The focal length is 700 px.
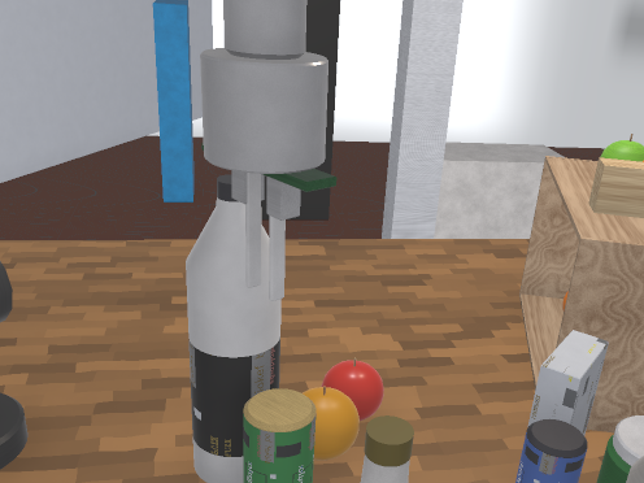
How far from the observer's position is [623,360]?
2.552ft

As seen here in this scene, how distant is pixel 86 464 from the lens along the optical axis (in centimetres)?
73.0

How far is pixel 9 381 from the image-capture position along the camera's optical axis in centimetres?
86.9

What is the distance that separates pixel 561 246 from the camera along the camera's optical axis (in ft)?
3.677

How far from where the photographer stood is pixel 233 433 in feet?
2.218

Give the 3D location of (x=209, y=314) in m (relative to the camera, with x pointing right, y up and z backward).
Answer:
(-0.100, -0.066, -0.634)

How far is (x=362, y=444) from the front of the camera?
2.544 ft

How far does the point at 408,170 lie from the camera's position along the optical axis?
219.8 centimetres

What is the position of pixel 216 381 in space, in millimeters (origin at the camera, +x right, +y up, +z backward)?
(-99, -131, -657)

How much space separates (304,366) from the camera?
36.51 inches

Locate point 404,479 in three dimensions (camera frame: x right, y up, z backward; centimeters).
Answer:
(5.2, -15.0, -42.8)

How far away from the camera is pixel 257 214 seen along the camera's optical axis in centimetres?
47.1
